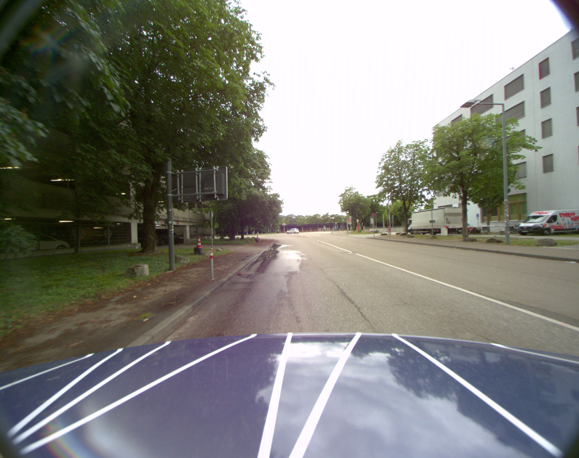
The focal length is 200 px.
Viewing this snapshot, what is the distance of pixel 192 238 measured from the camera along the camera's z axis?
27114mm

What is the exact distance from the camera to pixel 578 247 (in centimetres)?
939

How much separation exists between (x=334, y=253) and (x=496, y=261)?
23.9 ft

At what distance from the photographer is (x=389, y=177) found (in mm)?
25111

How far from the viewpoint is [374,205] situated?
186 ft

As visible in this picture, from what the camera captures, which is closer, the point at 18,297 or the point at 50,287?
the point at 18,297

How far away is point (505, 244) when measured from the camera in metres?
11.7

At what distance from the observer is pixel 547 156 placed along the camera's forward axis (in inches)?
899

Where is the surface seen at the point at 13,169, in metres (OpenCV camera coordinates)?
(-3.62, -0.80, 2.65)

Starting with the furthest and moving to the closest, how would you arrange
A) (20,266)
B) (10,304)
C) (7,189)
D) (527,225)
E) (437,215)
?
(437,215)
(527,225)
(20,266)
(7,189)
(10,304)

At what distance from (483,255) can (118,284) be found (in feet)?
47.8

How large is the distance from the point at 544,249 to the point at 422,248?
5.02 metres

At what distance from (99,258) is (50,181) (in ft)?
30.4

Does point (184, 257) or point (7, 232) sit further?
point (184, 257)

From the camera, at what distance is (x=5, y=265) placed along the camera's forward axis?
26.7ft

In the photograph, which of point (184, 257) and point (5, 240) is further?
point (184, 257)

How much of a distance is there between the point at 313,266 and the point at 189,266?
5.63 metres

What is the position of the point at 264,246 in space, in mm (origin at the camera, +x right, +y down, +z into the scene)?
(-2791, 1628, 21796)

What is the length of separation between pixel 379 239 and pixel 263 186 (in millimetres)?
15260

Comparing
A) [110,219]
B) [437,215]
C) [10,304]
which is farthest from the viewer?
[437,215]

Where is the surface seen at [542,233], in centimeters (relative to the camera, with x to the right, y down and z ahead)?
(2440, 25, 1970)

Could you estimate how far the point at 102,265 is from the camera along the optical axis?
28.1 ft

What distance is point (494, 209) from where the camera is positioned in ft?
84.6
